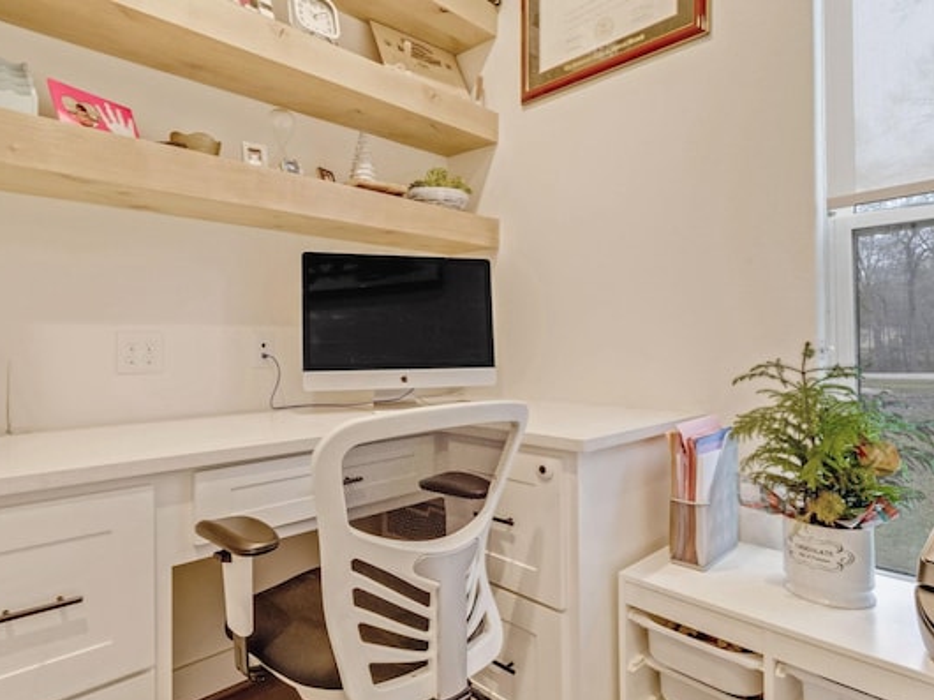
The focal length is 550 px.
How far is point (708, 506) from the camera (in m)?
1.382
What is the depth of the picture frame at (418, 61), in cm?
219.5
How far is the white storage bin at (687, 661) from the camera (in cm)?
121.4
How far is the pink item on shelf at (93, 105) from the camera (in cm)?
137.6
